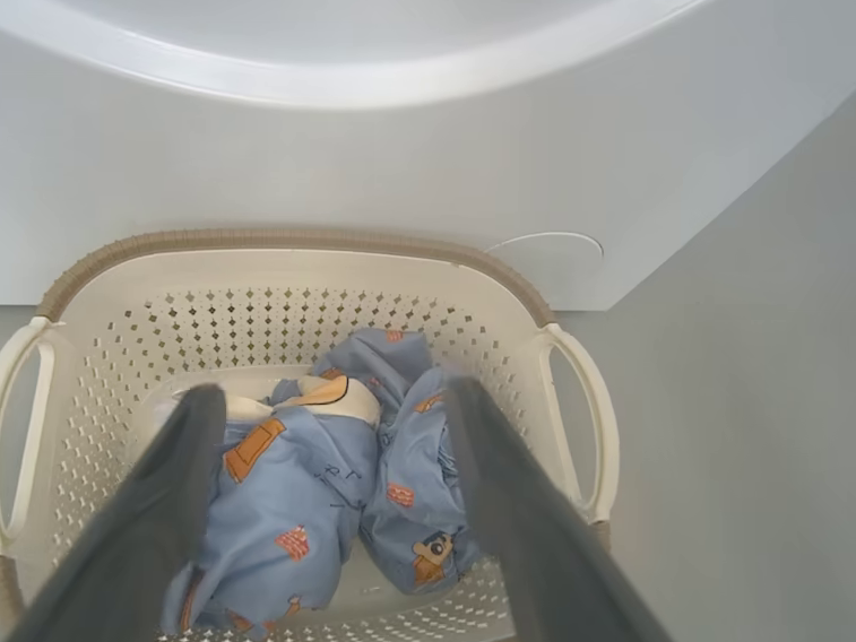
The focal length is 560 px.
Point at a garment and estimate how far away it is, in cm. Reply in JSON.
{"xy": [294, 468], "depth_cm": 28.0}
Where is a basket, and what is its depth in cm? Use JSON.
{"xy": [184, 310], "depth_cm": 35.4}
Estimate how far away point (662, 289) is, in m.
0.53
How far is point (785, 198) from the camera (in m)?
0.64
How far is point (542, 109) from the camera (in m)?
0.27
